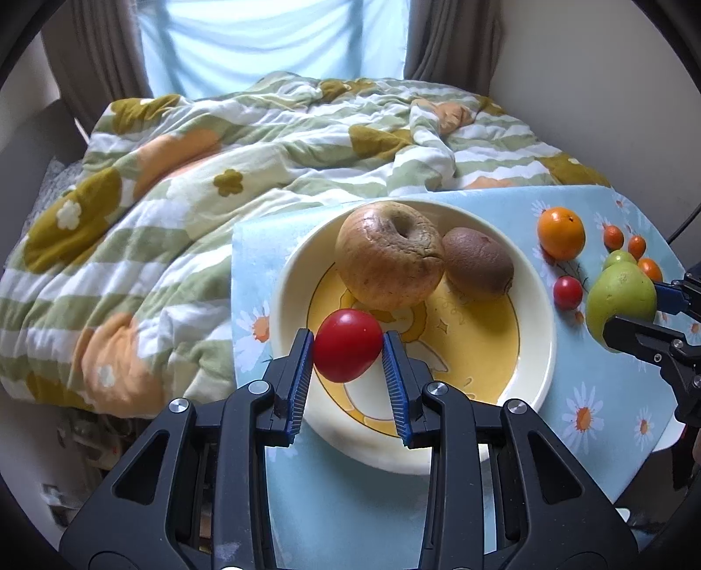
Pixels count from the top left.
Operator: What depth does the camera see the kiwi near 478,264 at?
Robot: around 176 millimetres
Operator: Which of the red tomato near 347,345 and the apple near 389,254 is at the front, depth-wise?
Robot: the red tomato
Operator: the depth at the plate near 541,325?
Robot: around 159 millimetres
